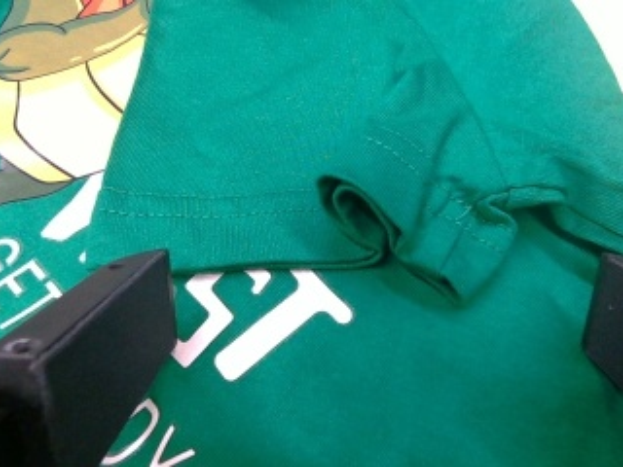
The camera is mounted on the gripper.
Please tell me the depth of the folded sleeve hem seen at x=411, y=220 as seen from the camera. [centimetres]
9 centimeters

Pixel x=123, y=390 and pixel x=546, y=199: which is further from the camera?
pixel x=546, y=199

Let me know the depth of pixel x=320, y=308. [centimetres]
9 centimeters

